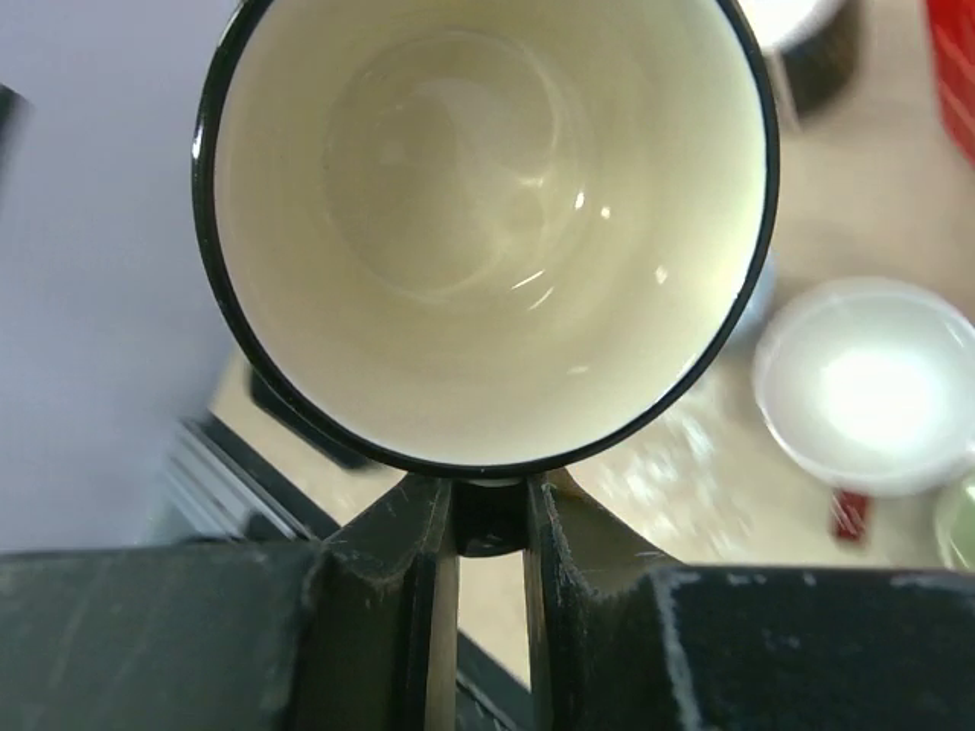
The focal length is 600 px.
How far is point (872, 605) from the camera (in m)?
0.032
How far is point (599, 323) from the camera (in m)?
0.119
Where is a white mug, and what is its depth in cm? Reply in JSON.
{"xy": [485, 220], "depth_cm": 13.4}
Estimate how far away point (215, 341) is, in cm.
77.2
